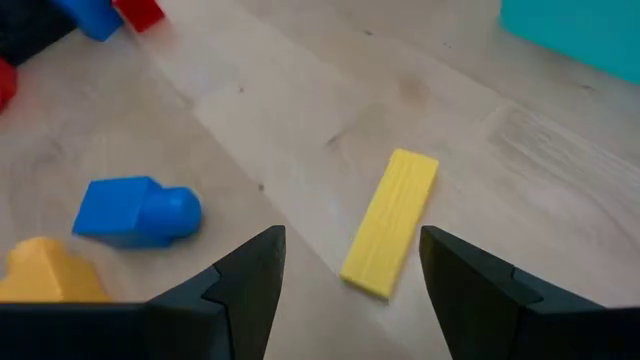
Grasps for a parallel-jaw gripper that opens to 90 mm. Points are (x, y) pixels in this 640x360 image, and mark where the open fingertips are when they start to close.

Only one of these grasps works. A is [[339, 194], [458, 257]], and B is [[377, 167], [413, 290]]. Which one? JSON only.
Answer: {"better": "A", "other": "slips"}

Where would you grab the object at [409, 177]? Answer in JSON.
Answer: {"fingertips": [[350, 208], [439, 240]]}

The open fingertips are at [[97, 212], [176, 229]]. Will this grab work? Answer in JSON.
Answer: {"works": false, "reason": "finger_hits_object"}

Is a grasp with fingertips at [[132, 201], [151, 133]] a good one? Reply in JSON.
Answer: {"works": false, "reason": "finger_hits_object"}

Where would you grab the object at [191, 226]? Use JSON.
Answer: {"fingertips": [[143, 264], [164, 180]]}

